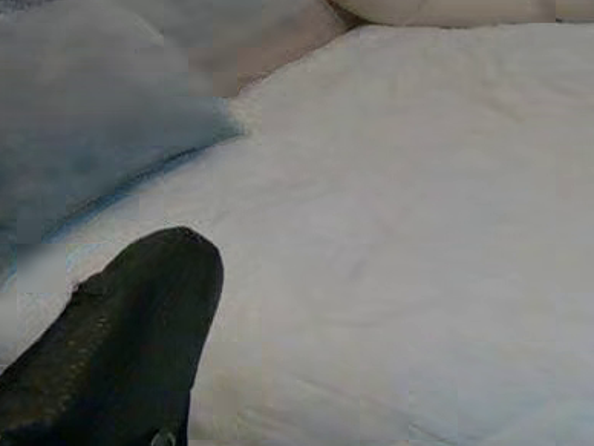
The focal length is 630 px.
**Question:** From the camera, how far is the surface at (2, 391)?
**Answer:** roughly 6.5 centimetres

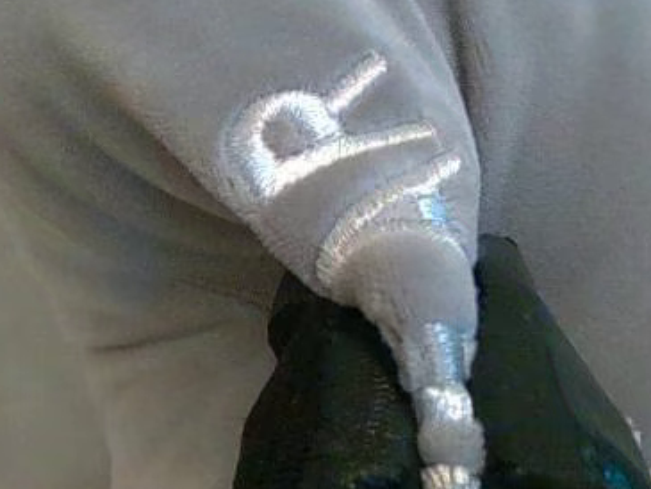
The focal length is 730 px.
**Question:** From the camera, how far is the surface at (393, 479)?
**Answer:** roughly 5.8 centimetres

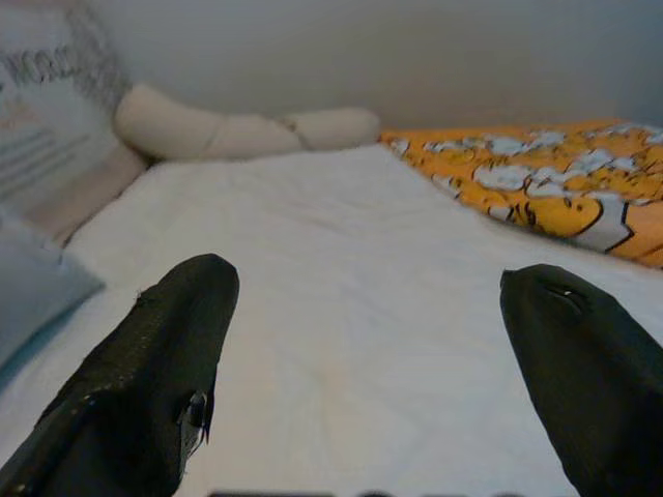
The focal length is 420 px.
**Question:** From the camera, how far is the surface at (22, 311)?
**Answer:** roughly 44.7 centimetres

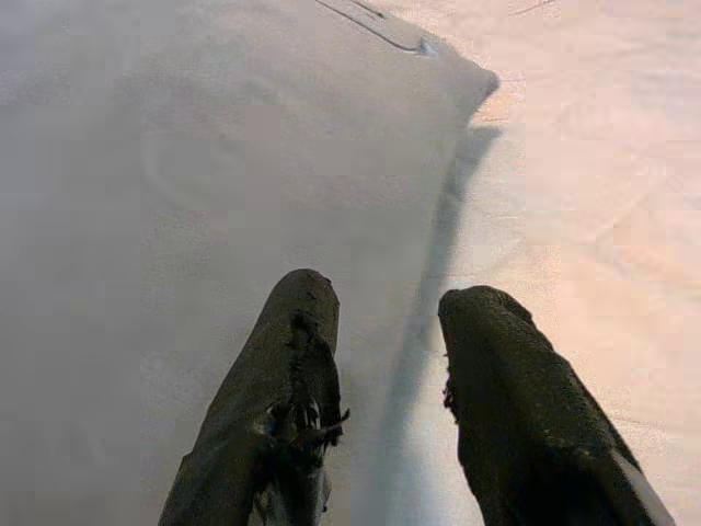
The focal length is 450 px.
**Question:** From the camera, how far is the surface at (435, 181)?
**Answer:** roughly 25.9 centimetres

